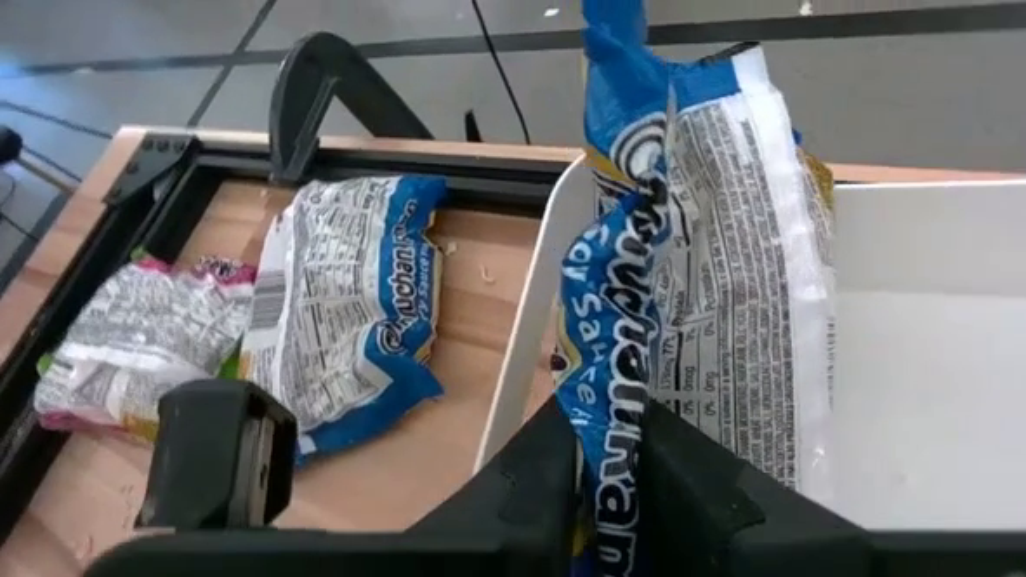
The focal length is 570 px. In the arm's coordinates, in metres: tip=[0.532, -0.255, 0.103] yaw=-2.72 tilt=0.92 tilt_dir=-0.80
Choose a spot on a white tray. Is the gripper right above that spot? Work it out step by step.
White tray: pixel (971, 383)
Going straight down, the gripper lands at: (604, 411)
Offset right in the picture: about 0.086 m
Offset up in the picture: about 0.028 m
Picture right, in the arm's axes = (cos(yaw), sin(yaw)) = (cos(-2.72), sin(-2.72)) = (-0.912, -0.409)
Picture up, in the arm's axes = (-sin(yaw), cos(yaw)) = (0.409, -0.912)
Move = offset right * picture right + offset up * picture up = 0.086 * (-0.912, -0.409) + 0.028 * (0.409, -0.912) = (-0.067, -0.061) m
Target = tip + move = (0.532, -0.255) + (-0.067, -0.061) = (0.465, -0.316) m
Length of the move = sqrt((-0.067)^2 + (-0.061)^2) = 0.091 m
Lined up (within 0.02 m)? 0.091 >= 0.02, so no
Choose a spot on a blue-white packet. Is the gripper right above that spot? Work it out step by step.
Blue-white packet: pixel (695, 278)
Going straight down, the gripper lands at: (604, 411)
Offset right in the picture: about 0.021 m
Offset up in the picture: about 0.020 m
Picture right, in the arm's axes = (cos(yaw), sin(yaw)) = (cos(-2.72), sin(-2.72)) = (-0.912, -0.409)
Picture up, in the arm's axes = (-sin(yaw), cos(yaw)) = (0.409, -0.912)
Move = offset right * picture right + offset up * picture up = 0.021 * (-0.912, -0.409) + 0.020 * (0.409, -0.912) = (-0.011, -0.027) m
Target = tip + move = (0.532, -0.255) + (-0.011, -0.027) = (0.521, -0.282) m
Length of the move = sqrt((-0.011)^2 + (-0.027)^2) = 0.029 m
Lined up (within 0.02 m)? 0.029 >= 0.02, so no
